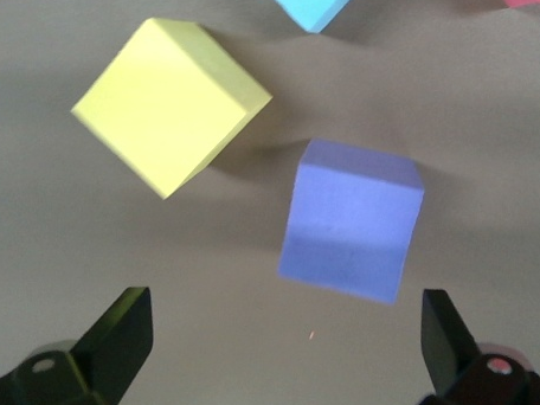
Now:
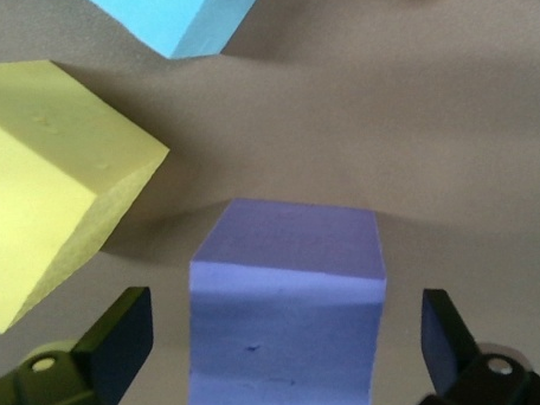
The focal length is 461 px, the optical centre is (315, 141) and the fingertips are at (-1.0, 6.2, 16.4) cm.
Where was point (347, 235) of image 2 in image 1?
[396, 167]
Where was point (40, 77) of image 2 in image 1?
[198, 33]
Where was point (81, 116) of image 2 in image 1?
[225, 63]
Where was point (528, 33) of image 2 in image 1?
[539, 45]
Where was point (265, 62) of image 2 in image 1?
[350, 43]
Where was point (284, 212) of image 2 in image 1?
[351, 150]
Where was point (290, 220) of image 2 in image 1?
[355, 155]
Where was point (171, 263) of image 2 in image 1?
[258, 181]
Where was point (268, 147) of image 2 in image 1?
[342, 104]
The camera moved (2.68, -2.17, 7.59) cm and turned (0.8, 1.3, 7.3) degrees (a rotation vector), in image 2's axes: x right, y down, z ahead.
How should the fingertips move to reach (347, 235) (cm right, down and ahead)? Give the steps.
Match in image 1: (396, 167)
Lens distortion: small
Corrected for the turn = (396, 167) rotated by (-0.8, -1.3, -7.3) degrees = (388, 164)
Parallax in y = 164 - 235 = -71 px
Pixels from centre = 164 - 141 = 23 px
Depth = (focal length · move down - pixels from centre · move ahead) / parallax = (461 · (-2.17) - 23 · 7.59) / (-71) = (-1000.37 - 174.57) / (-71) = -1174.94 / (-71) = 16.5 cm
Right of the camera = (x - centre x) · depth / focal length = (347 - 315) · 16.5 / 461 = 1.1 cm
Down from the camera = (y - centre y) · depth / focal length = (235 - 141) · 16.5 / 461 = 3.4 cm
Offset = (right, down, depth) - fingertips = (1.1, 3.4, 16.5) - (-1.0, 6.2, 16.4) = (2.1, -2.8, 0.1) cm
Between the fingers? no
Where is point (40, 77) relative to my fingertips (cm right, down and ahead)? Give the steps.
Match in image 1: (198, 33)
Lens distortion: small
Corrected for the turn = (198, 33) rotated by (-0.8, -1.3, -7.3) degrees = (175, 56)
Parallax in x = 175 - 40 = 135 px
Pixels from centre = 175 - 315 = -140 px
Depth = (focal length · move right - pixels from centre · move ahead) / parallax = (461 · 2.68 - (-140) · 7.59) / 135 = (1235.48 - (-1062.6)) / 135 = 2298.08 / 135 = 17.0 cm
Right of the camera = (x - centre x) · depth / focal length = (40 - 315) · 17.0 / 461 = -10.1 cm
Down from the camera = (y - centre y) · depth / focal length = (77 - 141) · 17.0 / 461 = -2.4 cm
Offset = (right, down, depth) - fingertips = (-10.1, -2.4, 17.0) - (-1.0, 6.2, 16.4) = (-9.1, -8.6, 0.6) cm
Between the fingers? no
